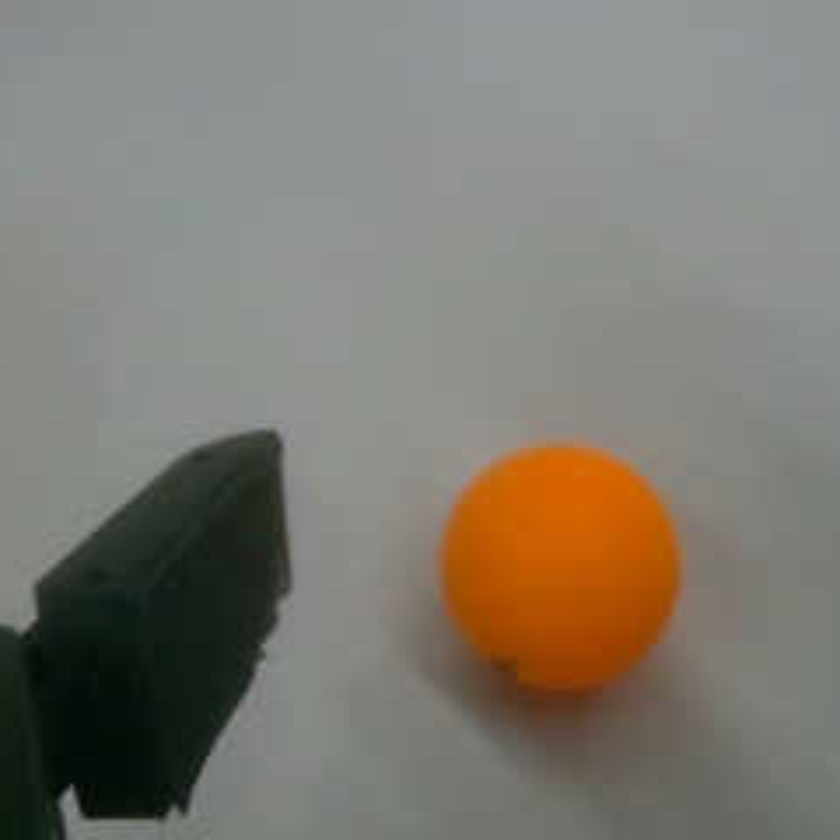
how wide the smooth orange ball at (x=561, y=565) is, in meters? approximately 0.040 meters
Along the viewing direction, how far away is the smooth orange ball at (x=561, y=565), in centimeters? approximately 12.0 centimeters
